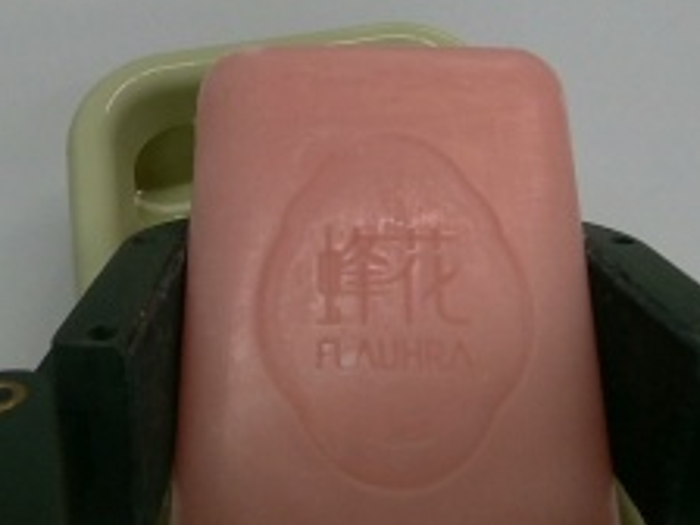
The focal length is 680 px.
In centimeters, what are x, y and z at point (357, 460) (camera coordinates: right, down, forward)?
(0.1, 2.2, 7.6)

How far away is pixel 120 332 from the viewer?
2.71 inches

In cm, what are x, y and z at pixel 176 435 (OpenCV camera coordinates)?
(-2.1, 2.1, 8.0)

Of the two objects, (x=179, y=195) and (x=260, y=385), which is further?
(x=179, y=195)

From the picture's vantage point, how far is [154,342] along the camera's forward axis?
7.5 centimetres

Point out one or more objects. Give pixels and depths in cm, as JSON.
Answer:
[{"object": "pale green soap dish", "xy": [117, 145], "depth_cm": 12.4}]

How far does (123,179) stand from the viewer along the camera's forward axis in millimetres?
125

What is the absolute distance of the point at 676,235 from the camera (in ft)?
0.535

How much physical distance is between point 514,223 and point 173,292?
42mm

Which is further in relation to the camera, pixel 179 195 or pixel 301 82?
pixel 179 195

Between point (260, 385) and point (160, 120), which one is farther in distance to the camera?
point (160, 120)

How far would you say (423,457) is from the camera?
0.076m

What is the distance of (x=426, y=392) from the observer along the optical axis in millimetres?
78

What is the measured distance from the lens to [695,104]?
7.06 inches

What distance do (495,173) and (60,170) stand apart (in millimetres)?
109

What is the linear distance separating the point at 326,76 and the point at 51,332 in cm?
8.7

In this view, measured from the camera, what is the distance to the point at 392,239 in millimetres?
82

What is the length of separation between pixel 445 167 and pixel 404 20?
0.110 m
